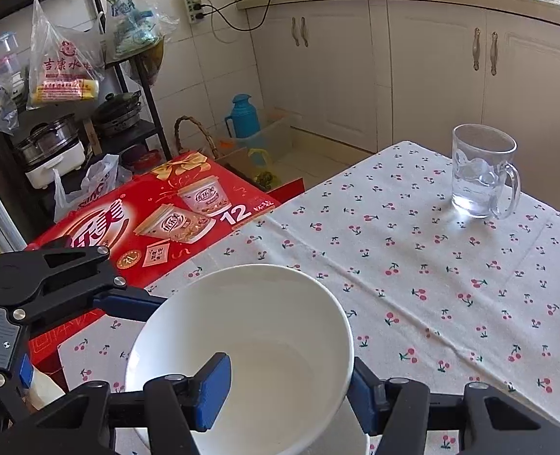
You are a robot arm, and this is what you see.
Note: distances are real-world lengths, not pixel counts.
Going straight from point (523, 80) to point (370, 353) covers 102 centimeters.
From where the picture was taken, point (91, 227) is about 58 centimeters away.
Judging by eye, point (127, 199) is 63 centimeters from the camera.
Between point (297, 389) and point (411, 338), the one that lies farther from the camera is point (411, 338).
